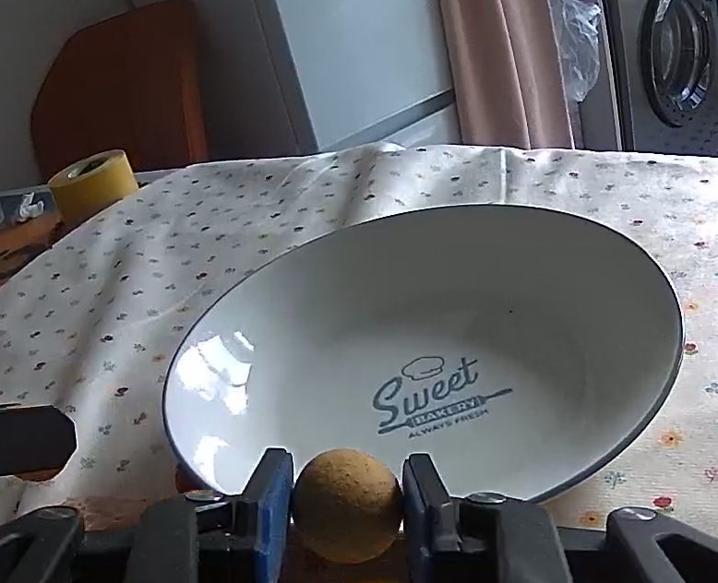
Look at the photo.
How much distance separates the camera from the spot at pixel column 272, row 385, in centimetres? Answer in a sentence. Along the camera's viewing axis, the spot at pixel column 272, row 385 is 30.1 cm out.
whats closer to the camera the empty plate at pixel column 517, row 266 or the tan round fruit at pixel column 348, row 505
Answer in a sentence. Between the empty plate at pixel column 517, row 266 and the tan round fruit at pixel column 348, row 505, the one closer to the camera is the tan round fruit.
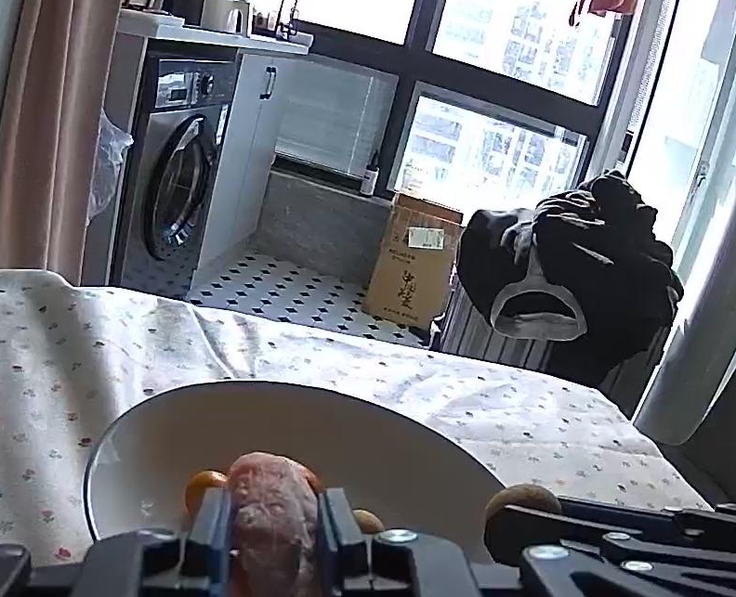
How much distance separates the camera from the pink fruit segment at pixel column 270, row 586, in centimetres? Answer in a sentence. Along the camera's viewing axis, the pink fruit segment at pixel column 270, row 586 is 11.6 cm out.
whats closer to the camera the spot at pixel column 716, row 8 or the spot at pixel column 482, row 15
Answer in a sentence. Between the spot at pixel column 716, row 8 and the spot at pixel column 482, row 15, the one closer to the camera is the spot at pixel column 716, row 8.
